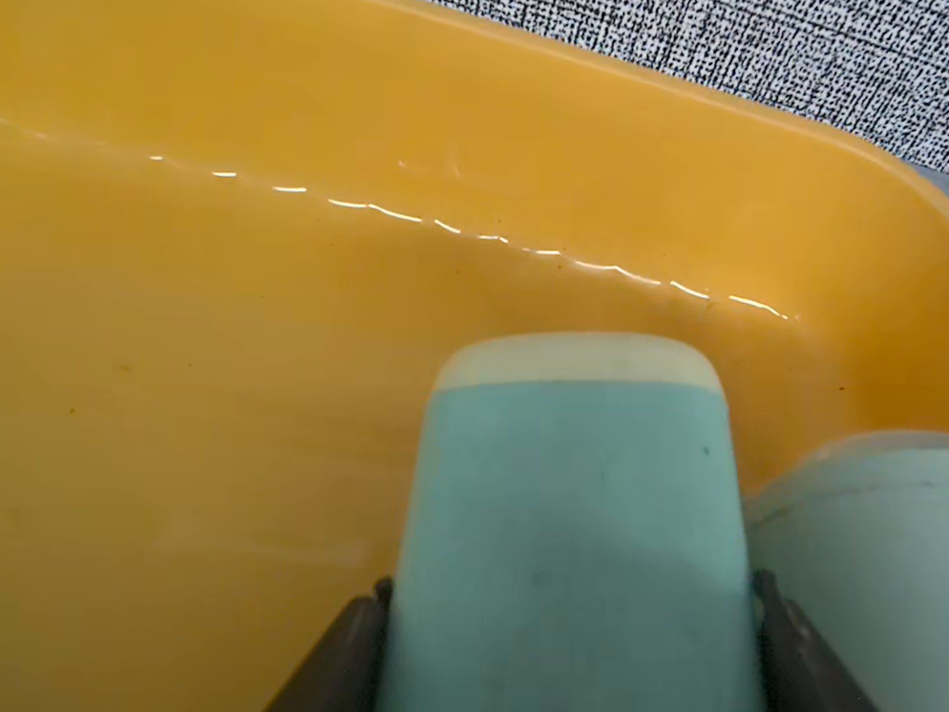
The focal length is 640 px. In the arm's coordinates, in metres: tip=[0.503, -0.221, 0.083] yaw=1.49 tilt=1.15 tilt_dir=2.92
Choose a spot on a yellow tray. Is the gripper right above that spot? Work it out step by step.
Yellow tray: at (84, 204)
Going straight down, the gripper lands at: (560, 628)
Gap right in the picture ~ -0.125 m
Gap up in the picture ~ 0.111 m
Picture right, in the arm's axes = (cos(yaw), sin(yaw)) = (cos(1.49), sin(1.49)) = (0.081, 0.997)
Picture up, in the arm's axes = (-sin(yaw), cos(yaw)) = (-0.997, 0.081)
Move = gap right * picture right + gap up * picture up = -0.125 * (0.081, 0.997) + 0.111 * (-0.997, 0.081) = (-0.121, -0.116) m
Target = tip + move = (0.503, -0.221) + (-0.121, -0.116) = (0.382, -0.337) m
Length of the move = sqrt((-0.121)**2 + (-0.116)**2) = 0.168 m
Lined up (within 0.02 m)? 0.168 >= 0.02, so no
